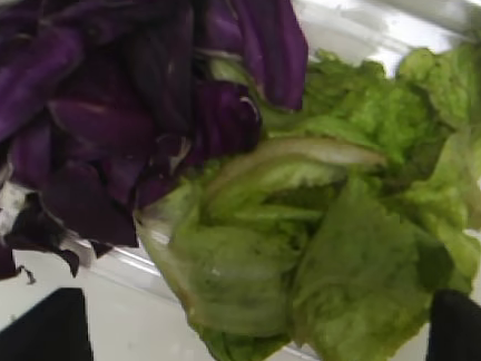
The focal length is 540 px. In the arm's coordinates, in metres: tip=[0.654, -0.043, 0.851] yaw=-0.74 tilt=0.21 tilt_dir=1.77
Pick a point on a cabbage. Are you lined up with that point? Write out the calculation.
Cabbage: at (69, 98)
Going straight down, the gripper lands at: (279, 268)
Offset right in the picture ≈ -0.057 m
Offset up in the picture ≈ 0.046 m
Picture right, in the arm's axes = (cos(yaw), sin(yaw)) = (cos(-0.74), sin(-0.74)) = (0.738, -0.674)
Picture up, in the arm's axes = (-sin(yaw), cos(yaw)) = (0.674, 0.738)
Move = offset right * picture right + offset up * picture up = -0.057 * (0.738, -0.674) + 0.046 * (0.674, 0.738) = (-0.011, 0.072) m
New position = tip + move = (0.654, -0.043) + (-0.011, 0.072) = (0.643, 0.029) m
Length of the move = sqrt((-0.011)^2 + 0.072^2) = 0.073 m
Lined up (within 0.02 m)? 0.073 >= 0.02, so no
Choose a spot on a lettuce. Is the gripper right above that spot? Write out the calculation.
Lettuce: at (346, 254)
Going straight down, the gripper lands at: (279, 268)
Offset right in the picture ≈ 0.018 m
Offset up in the picture ≈ 0.007 m
Picture right, in the arm's axes = (cos(yaw), sin(yaw)) = (cos(-0.74), sin(-0.74)) = (0.738, -0.674)
Picture up, in the arm's axes = (-sin(yaw), cos(yaw)) = (0.674, 0.738)
Move = offset right * picture right + offset up * picture up = 0.018 * (0.738, -0.674) + 0.007 * (0.674, 0.738) = (0.018, -0.007) m
New position = tip + move = (0.654, -0.043) + (0.018, -0.007) = (0.672, -0.050) m
Length of the move = sqrt(0.018^2 + (-0.007)^2) = 0.019 m
Lined up (within 0.02 m)? 0.019 < 0.02, so yes
